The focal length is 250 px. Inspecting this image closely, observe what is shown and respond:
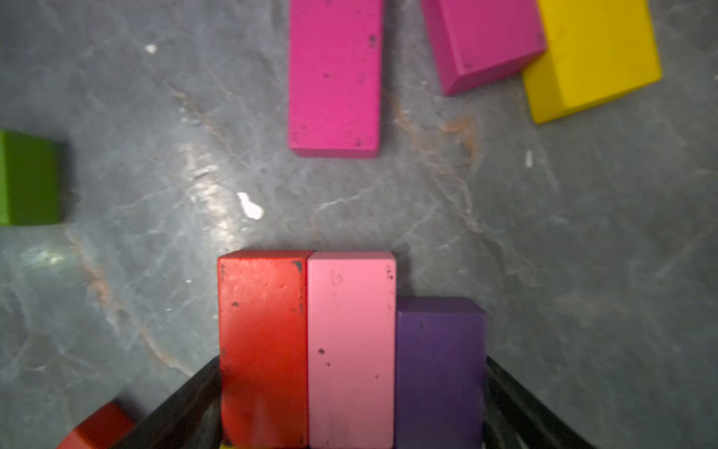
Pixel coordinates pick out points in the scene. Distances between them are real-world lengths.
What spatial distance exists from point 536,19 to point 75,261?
179 millimetres

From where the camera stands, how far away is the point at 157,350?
0.099 metres

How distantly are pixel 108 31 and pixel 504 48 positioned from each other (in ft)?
0.451

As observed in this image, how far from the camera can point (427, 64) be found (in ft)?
0.291

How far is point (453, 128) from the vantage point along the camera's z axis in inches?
3.52

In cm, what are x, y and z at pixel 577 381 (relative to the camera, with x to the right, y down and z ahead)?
(8.6, 5.6, 9.6)

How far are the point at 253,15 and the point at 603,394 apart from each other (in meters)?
0.186

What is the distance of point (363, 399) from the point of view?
8.3 cm

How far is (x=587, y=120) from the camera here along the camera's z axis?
89 mm

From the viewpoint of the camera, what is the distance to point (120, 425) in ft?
0.314

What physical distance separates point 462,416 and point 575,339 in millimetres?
53

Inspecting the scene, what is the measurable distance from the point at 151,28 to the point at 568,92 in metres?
0.143

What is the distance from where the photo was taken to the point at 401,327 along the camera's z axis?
0.081 meters

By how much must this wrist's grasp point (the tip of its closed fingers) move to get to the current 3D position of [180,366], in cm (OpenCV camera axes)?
(-6.8, 0.2, 0.4)

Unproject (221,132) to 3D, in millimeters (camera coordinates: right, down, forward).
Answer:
(-48, -32, 94)

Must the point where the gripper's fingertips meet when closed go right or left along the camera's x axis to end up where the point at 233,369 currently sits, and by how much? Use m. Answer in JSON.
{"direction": "left", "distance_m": 0.040}

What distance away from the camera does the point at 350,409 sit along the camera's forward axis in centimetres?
8.3

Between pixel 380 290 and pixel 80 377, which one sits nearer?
pixel 380 290

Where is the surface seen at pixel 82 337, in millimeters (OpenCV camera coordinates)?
(-106, 42, 99)

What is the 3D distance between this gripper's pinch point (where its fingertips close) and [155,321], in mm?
79

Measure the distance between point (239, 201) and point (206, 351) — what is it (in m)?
0.056

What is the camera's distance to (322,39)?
77 millimetres

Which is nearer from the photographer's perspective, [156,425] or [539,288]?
[156,425]

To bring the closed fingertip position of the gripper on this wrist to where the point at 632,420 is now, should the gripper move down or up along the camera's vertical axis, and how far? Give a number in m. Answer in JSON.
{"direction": "down", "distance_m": 0.020}

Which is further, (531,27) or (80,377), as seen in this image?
(80,377)
